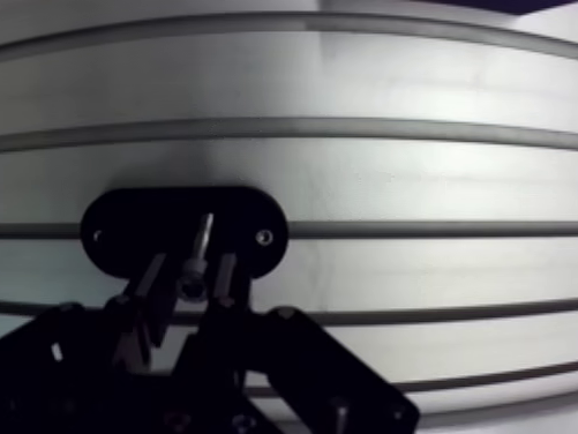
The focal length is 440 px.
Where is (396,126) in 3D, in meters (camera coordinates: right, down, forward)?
(0.052, -0.044, 0.208)

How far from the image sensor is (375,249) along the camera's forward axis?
220mm

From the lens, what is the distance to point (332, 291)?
0.741 ft

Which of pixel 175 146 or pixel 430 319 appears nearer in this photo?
pixel 175 146

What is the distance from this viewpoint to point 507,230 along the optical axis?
0.222 metres

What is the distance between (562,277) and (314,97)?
0.588ft

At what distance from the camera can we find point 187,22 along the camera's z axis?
0.192m

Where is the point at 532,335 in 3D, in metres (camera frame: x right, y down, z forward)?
(0.152, 0.072, 0.237)

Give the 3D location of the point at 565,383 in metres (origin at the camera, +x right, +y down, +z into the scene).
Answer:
(0.197, 0.116, 0.252)

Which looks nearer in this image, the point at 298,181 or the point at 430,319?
the point at 298,181

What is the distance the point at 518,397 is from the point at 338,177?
7.79 inches

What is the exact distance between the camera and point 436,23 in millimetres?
191

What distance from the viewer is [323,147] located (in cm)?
20.6

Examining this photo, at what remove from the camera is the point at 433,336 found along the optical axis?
0.235 m

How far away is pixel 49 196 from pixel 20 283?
0.197 ft

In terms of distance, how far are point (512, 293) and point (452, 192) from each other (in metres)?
0.075

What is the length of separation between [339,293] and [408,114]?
0.317 ft

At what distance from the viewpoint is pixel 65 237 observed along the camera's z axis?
21.8 cm

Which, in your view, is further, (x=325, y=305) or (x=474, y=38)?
(x=325, y=305)

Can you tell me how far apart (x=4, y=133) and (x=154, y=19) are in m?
0.102

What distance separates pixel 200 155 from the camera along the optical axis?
0.206 meters
